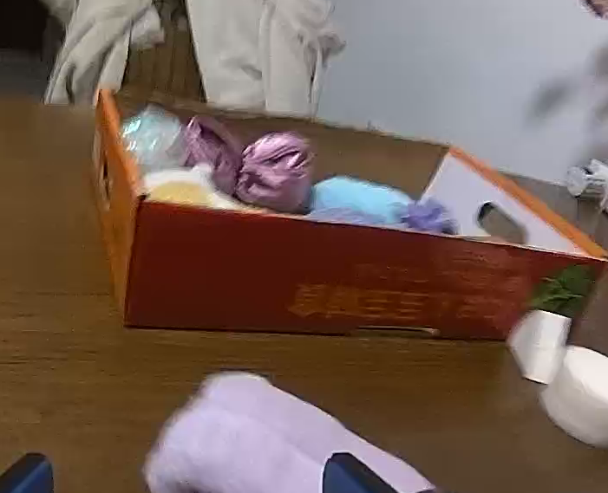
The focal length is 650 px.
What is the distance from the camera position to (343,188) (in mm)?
517

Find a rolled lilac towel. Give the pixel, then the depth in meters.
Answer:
(254,466), 0.201 meters

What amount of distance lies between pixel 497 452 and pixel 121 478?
0.19 m

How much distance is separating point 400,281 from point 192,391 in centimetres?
14.0

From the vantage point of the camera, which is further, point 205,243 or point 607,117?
point 607,117

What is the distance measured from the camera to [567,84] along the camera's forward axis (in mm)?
1185

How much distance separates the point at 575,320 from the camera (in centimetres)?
44.7

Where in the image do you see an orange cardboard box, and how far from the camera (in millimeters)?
(315, 275), 345 millimeters

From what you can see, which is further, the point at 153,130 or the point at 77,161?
the point at 77,161

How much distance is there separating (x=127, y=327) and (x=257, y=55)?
1027mm

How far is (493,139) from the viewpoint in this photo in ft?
4.54

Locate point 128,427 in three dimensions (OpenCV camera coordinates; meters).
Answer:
(-0.072, 0.076, 0.256)

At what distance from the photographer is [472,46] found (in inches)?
57.21

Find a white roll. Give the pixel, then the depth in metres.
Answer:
(597, 397), 0.337 metres

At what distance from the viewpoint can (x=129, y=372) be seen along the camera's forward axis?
29.0 centimetres

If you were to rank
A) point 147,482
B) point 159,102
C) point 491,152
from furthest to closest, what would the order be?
point 491,152
point 159,102
point 147,482

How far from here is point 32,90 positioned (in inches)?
138.29

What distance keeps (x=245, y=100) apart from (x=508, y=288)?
0.94 metres

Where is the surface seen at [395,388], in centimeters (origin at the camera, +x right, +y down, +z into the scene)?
(5.1, 7.5, 34.1)

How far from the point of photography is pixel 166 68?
1218 millimetres
